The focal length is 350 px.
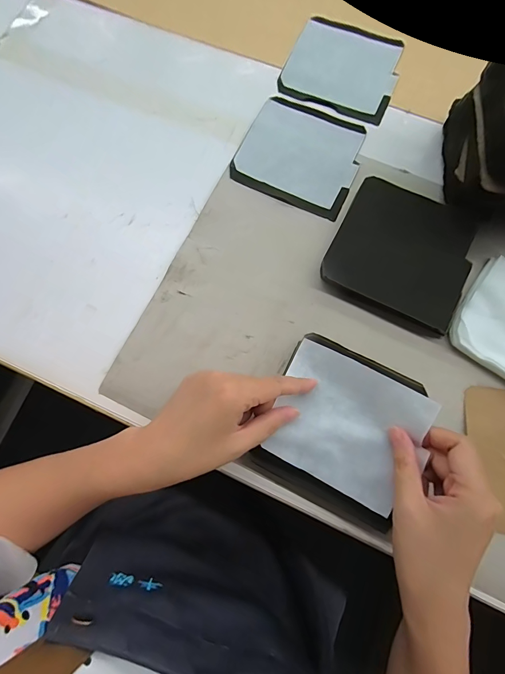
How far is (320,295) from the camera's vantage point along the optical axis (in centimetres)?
36.4

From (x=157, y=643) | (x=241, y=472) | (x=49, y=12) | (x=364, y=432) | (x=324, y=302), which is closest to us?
(x=157, y=643)

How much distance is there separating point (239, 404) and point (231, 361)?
0.327 feet

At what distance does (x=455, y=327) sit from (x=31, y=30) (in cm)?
62.4

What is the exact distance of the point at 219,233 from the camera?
1.245 feet

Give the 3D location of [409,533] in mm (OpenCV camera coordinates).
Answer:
(111, 139, 246)

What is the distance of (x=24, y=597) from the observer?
22.5 cm

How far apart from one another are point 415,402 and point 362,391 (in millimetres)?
43

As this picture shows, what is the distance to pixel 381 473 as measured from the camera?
0.935 ft

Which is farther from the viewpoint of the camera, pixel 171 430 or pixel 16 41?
pixel 16 41

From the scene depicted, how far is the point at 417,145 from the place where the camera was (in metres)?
0.397

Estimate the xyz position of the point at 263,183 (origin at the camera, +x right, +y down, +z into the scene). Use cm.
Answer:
(1.2, -17.5, 39.4)

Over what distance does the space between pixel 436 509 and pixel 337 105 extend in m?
0.434

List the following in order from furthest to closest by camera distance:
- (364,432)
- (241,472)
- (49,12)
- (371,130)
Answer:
1. (49,12)
2. (371,130)
3. (241,472)
4. (364,432)

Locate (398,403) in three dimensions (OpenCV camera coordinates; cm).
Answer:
(12.0, 5.4, 28.5)

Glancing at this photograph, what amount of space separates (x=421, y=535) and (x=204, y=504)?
0.277 m

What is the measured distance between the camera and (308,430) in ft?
0.975

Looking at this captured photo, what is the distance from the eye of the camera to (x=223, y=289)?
369mm

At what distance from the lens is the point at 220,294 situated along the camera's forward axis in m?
0.368

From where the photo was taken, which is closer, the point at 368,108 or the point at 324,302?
the point at 324,302

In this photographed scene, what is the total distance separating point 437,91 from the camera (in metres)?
0.409

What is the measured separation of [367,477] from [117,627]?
0.665ft

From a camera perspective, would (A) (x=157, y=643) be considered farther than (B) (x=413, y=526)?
No
